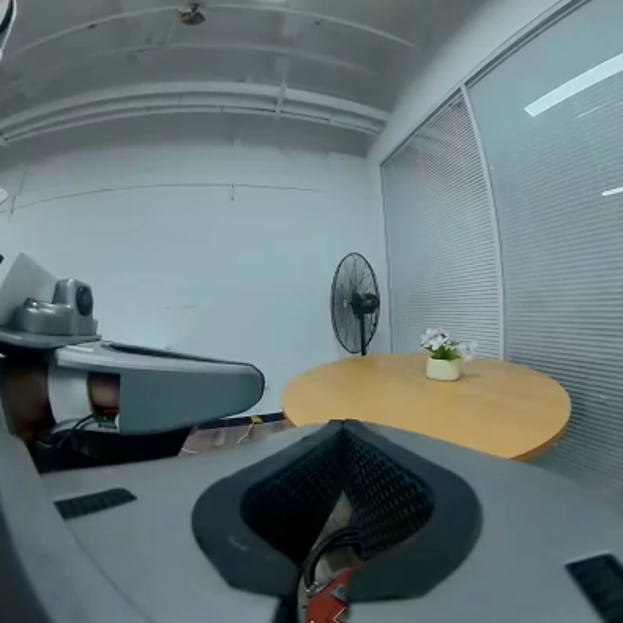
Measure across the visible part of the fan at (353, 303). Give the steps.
Actual size ≈ 38.2 cm
Endpoints: (332, 303), (379, 303)
Size in the image = 379 - 332 = 47 px
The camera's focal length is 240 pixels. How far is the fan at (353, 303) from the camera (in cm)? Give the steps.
Depth = focal length · actual size / size in the image = 240 · 38.2 / 47 = 195.1 cm
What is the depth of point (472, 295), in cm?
126.6
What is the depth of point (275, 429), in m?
1.856
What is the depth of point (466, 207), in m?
1.264
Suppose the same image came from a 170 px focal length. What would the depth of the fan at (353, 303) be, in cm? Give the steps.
Depth = focal length · actual size / size in the image = 170 · 38.2 / 47 = 138.2 cm
